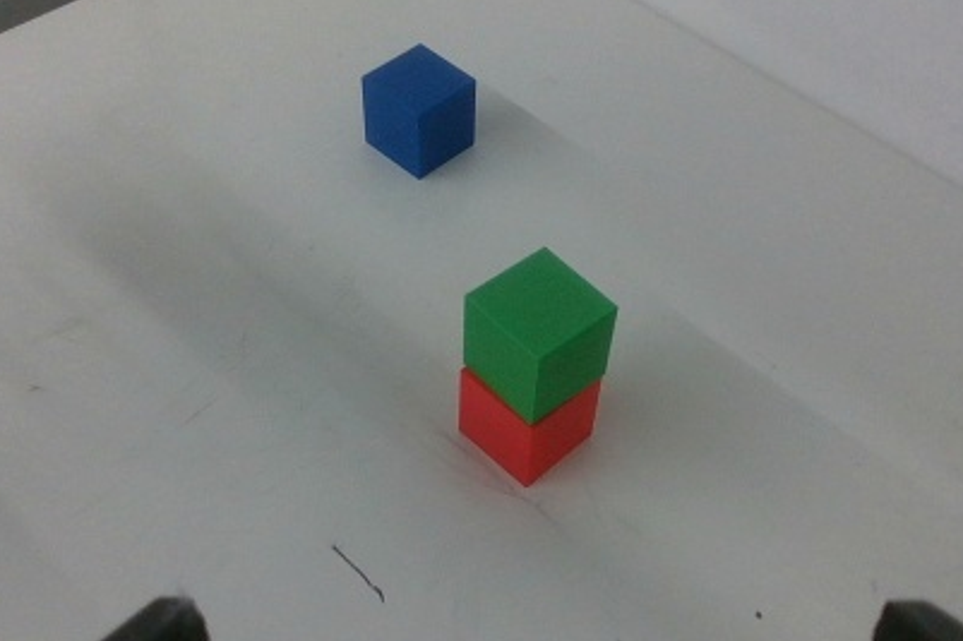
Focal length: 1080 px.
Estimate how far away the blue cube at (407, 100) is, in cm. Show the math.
True size ≈ 7.6 cm
Edges: (367, 72), (469, 145)
Size in pixels = √((469 - 367)² + (145 - 72)²) = 125 px
Depth = focal length · true size / size in pixels = 1080 · 7.6 / 125 = 65.7 cm
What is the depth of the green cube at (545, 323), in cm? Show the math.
True size ≈ 6.5 cm
Edges: (488, 383), (586, 281)
Size in pixels = √((586 - 488)² + (383 - 281)²) = 141 px
Depth = focal length · true size / size in pixels = 1080 · 6.5 / 141 = 49.8 cm
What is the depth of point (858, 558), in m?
0.538
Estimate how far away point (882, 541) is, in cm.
54.5
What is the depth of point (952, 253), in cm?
65.9
